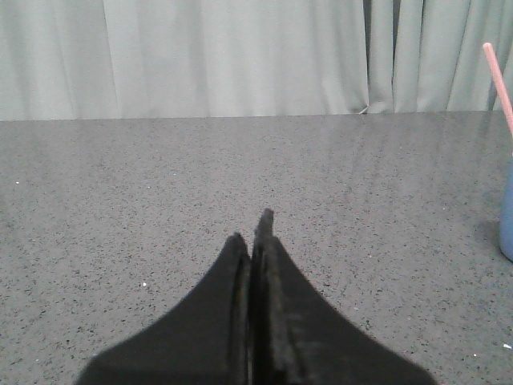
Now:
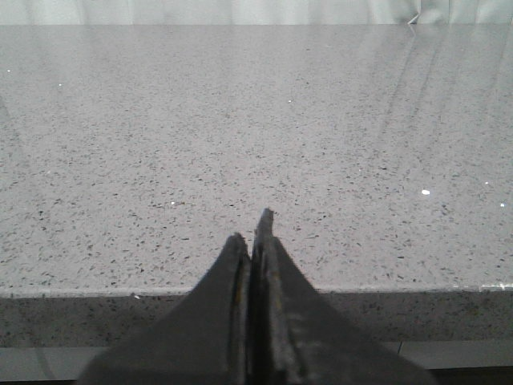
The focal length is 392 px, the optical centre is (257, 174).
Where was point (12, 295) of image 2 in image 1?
out of view
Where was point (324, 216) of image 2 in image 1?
hidden
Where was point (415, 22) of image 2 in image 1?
[365, 112]
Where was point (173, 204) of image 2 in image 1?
hidden
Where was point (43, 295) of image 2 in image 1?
out of view
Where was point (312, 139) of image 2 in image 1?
hidden
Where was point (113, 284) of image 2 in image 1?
out of view
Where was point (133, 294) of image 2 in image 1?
out of view
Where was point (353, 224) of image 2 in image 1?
hidden
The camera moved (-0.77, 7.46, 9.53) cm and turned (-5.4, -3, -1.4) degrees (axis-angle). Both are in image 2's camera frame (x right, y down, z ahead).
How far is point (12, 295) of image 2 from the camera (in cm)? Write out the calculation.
Same point in image 1: out of view, so can't triangulate
Depth ≈ 18.2 cm
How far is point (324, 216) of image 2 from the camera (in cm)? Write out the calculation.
Same point in image 1: hidden, so can't triangulate
Depth ≈ 23.2 cm
